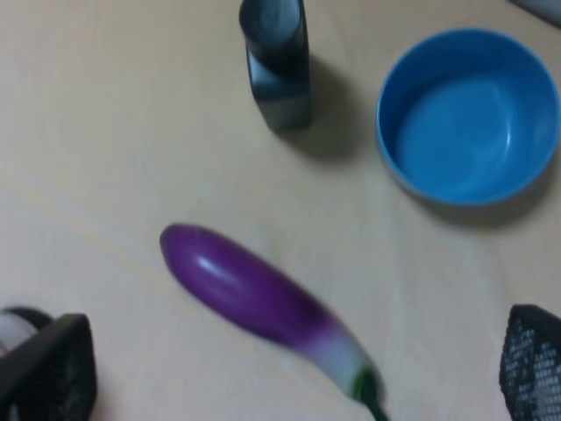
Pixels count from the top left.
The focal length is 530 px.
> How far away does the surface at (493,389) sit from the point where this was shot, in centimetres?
38.1 cm
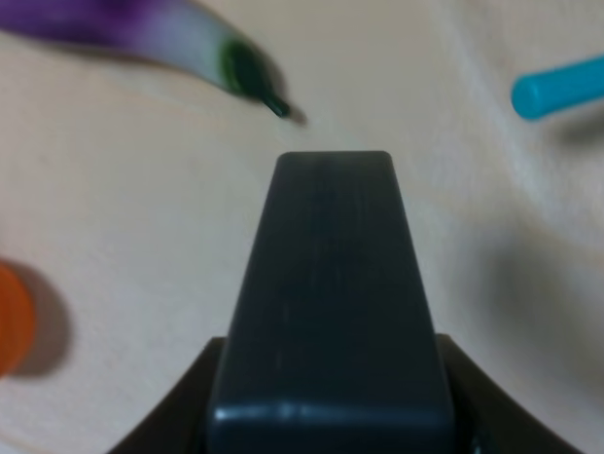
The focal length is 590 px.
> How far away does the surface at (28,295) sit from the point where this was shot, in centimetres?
36.0 cm
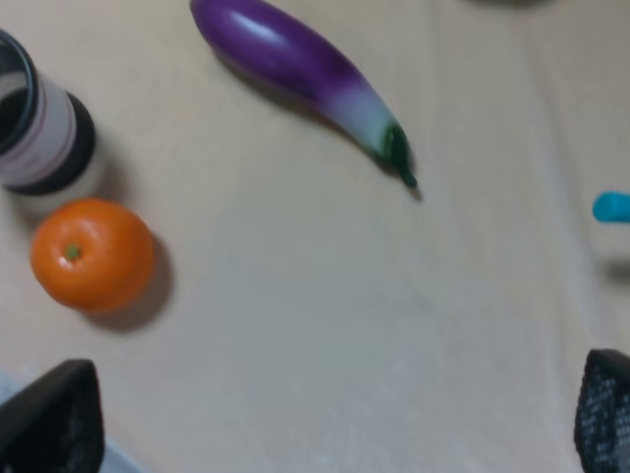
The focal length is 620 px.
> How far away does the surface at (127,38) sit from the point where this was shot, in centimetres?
47.1 cm
